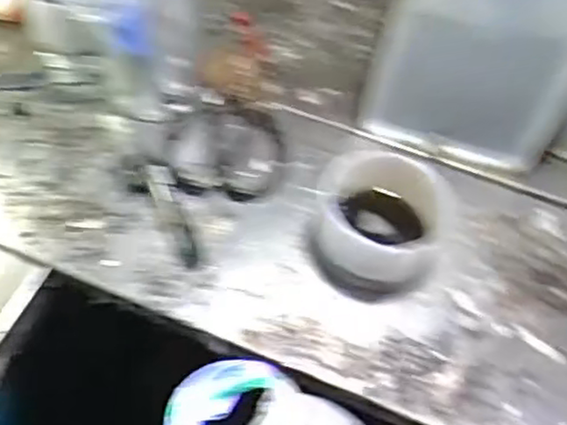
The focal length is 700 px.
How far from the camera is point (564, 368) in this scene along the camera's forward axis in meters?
0.530

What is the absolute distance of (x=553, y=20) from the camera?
0.537 metres

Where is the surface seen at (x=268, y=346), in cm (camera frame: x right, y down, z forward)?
(-1.2, 9.9, 51.1)

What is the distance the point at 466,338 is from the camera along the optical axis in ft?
1.759

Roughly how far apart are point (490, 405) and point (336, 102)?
0.992ft

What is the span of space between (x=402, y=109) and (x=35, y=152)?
320 mm

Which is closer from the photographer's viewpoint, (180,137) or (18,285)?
(18,285)

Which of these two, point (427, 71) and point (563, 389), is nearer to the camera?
point (563, 389)

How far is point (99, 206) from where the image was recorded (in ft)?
1.839

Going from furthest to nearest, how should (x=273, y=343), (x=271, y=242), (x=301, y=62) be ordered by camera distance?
1. (x=301, y=62)
2. (x=271, y=242)
3. (x=273, y=343)

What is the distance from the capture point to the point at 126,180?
57.3cm

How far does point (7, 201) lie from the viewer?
1.836ft

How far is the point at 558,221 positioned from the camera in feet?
2.027

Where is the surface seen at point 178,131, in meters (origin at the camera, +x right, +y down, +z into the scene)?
(-0.094, -0.071, 0.617)

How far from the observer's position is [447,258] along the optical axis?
22.03 inches

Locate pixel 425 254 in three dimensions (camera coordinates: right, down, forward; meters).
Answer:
(0.108, 0.033, 0.552)

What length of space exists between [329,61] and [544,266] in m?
0.277

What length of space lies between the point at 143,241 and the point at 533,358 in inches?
12.11

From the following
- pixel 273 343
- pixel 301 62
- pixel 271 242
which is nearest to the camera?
pixel 273 343

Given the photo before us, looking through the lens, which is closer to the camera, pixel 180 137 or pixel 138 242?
pixel 138 242

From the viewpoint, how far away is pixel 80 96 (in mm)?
632

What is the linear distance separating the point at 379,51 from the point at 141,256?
0.864ft

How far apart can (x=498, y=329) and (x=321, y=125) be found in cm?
22.8
